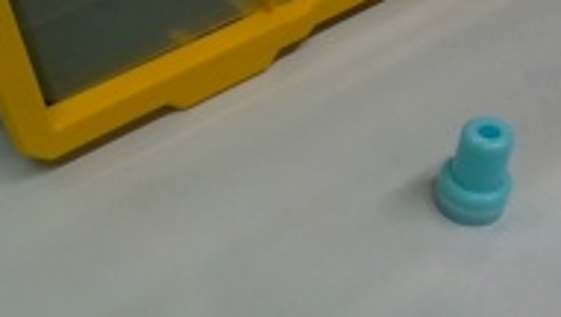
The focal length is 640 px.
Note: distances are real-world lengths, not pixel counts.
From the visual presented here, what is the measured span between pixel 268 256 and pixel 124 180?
2.87 inches

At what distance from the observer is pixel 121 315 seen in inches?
8.81

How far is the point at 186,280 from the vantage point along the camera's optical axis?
23.5 cm

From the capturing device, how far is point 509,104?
301 millimetres

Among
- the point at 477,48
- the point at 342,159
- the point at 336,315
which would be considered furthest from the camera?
the point at 477,48

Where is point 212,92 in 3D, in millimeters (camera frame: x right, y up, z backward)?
(-33, 32, -304)

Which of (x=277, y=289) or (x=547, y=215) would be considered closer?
(x=277, y=289)

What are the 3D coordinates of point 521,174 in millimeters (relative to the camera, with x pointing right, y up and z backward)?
(95, -6, -271)

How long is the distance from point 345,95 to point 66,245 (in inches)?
5.69

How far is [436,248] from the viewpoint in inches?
9.66

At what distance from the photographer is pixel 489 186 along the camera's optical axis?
24.2cm

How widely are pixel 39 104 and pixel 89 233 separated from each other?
2.20 inches

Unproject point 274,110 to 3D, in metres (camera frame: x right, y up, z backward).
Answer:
(-0.004, 0.023, -0.300)

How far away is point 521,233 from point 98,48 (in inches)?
7.19

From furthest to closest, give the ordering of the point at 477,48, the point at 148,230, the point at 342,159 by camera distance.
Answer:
the point at 477,48
the point at 342,159
the point at 148,230

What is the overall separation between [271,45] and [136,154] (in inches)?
3.38

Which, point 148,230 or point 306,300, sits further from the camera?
point 148,230

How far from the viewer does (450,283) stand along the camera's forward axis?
235 mm

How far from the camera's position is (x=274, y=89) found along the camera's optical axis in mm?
310

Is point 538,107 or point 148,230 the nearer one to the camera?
point 148,230

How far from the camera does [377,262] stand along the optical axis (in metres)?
0.241

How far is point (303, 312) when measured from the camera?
22.6cm
